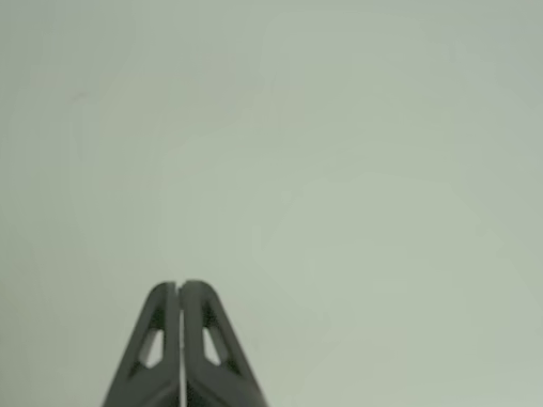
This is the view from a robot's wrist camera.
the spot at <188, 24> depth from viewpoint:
58.0cm
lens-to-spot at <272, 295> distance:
76.1cm
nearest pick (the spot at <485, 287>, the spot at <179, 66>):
The spot at <179, 66>
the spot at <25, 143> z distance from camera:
60.7cm
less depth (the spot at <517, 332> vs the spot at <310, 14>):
The spot at <310, 14>
